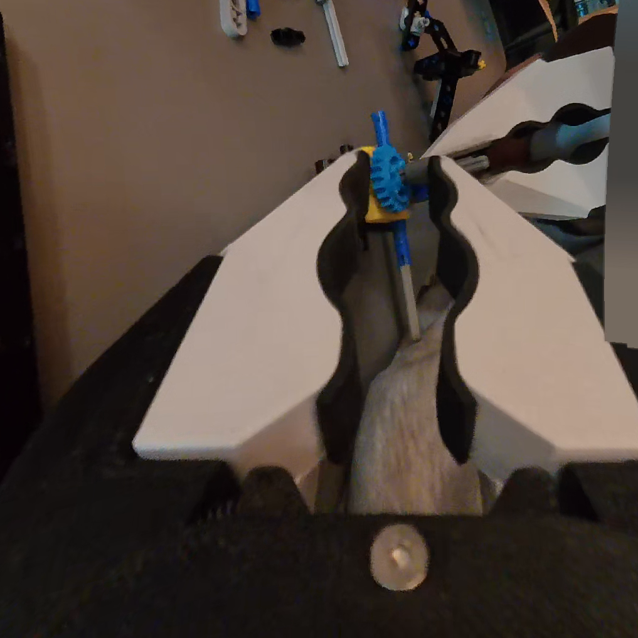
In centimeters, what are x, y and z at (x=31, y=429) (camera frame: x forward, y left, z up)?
(9.7, 4.5, -1.6)

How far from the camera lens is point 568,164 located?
16.6 centimetres

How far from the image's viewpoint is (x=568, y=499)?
6.5 cm

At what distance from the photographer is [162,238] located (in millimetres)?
128

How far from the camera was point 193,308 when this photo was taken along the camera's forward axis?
0.091 metres

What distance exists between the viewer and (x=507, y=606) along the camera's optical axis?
0.168 ft

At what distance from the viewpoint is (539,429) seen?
67mm

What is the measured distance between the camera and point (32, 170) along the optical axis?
0.343 feet

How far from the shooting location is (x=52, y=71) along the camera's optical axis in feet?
0.352

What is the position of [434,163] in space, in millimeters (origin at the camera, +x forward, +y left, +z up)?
(122, -30, 40)

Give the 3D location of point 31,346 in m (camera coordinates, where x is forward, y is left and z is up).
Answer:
(0.097, 0.046, -0.003)

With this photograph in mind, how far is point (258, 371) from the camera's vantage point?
0.261 ft
